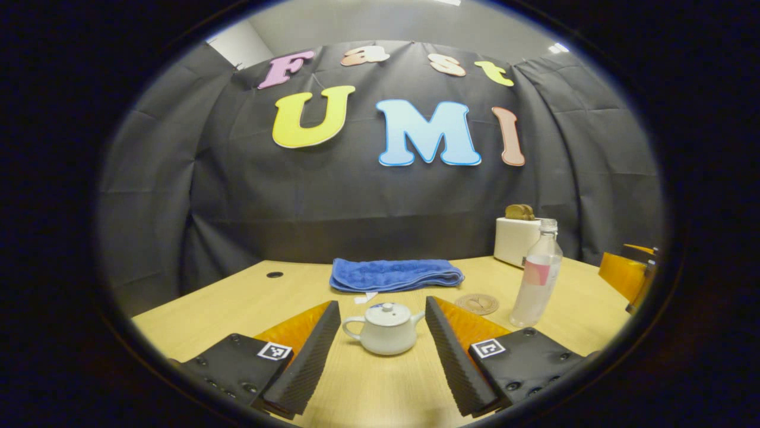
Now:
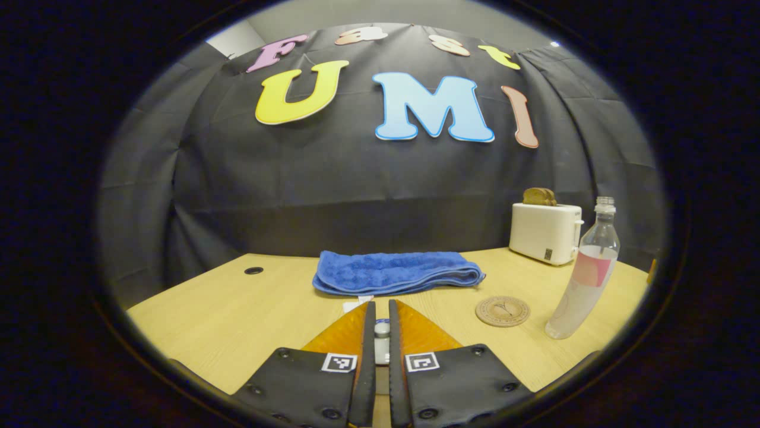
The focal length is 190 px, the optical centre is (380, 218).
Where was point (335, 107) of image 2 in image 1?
[344, 133]
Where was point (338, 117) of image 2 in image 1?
[346, 143]
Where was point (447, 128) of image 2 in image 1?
[440, 154]
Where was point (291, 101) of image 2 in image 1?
[306, 127]
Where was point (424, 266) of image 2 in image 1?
[418, 270]
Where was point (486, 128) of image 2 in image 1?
[474, 152]
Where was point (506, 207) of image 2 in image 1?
[492, 221]
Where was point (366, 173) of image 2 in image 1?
[371, 194]
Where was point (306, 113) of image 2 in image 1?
[320, 140]
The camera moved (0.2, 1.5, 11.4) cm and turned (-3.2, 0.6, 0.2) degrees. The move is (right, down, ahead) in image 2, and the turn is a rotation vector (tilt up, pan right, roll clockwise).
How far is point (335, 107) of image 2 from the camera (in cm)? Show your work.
Same point in image 1: (344, 133)
Lens distortion: too large to triangulate
Estimated depth ≈ 50.5 cm
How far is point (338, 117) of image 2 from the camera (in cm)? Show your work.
Same point in image 1: (346, 143)
Lens distortion: too large to triangulate
Estimated depth ≈ 51.0 cm
